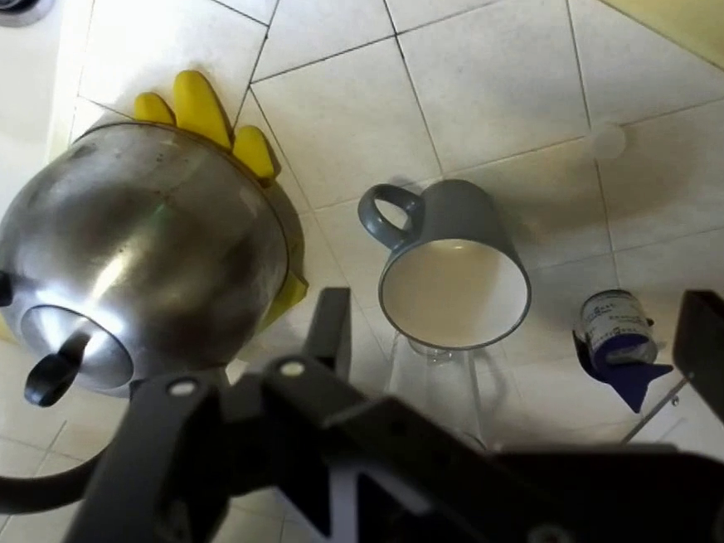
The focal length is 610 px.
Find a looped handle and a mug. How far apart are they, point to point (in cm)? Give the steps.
Looped handle: pixel (389, 193), depth ≈ 41.5 cm
Mug: pixel (455, 287), depth ≈ 40.1 cm
Offset across the image ≈ 7.7 cm
Depth offset = 41.5 − 40.1 = 1.4 cm
Total distance = √(offset across the image² + depth offset²) = √(7.7² + 1.4²) = 7.8 cm
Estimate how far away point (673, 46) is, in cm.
39.0
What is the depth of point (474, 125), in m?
0.431
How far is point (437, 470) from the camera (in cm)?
8.3
